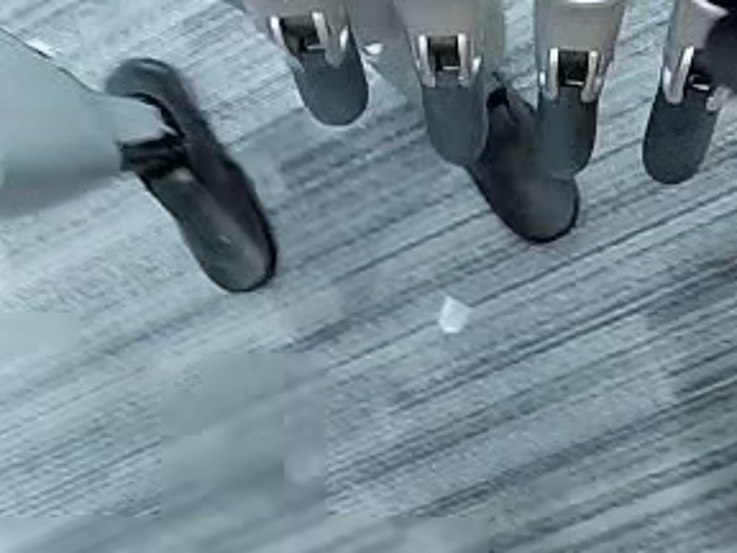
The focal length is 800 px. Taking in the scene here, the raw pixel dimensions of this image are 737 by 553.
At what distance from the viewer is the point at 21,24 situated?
27.05 inches

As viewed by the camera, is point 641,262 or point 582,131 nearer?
point 582,131

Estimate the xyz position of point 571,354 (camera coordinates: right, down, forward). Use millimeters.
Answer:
(150, 57, 577)

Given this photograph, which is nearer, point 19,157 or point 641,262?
point 19,157

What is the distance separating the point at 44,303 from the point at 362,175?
0.278m

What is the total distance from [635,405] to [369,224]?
242 mm

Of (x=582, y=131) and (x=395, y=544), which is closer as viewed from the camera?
(x=582, y=131)

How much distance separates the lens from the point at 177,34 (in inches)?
25.72

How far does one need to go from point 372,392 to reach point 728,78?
563 mm

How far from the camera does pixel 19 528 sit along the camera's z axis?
2.312ft

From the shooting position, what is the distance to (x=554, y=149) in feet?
0.629

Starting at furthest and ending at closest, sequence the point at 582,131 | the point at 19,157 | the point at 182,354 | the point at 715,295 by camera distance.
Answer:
the point at 182,354 > the point at 715,295 > the point at 19,157 > the point at 582,131

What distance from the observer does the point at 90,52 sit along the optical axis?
674mm

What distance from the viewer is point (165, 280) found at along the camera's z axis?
66.6 cm

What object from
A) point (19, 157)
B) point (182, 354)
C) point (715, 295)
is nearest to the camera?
point (19, 157)

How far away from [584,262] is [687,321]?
0.086 meters

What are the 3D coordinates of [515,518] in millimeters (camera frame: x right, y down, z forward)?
(112, 186, 591)

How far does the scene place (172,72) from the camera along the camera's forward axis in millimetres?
637

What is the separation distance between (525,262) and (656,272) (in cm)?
9.6

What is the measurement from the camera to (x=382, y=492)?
62.2cm

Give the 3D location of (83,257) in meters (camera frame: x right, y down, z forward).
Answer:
(-0.219, -0.012, 0.682)

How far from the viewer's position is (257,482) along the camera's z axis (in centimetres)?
65.0

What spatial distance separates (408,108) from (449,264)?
0.387 ft
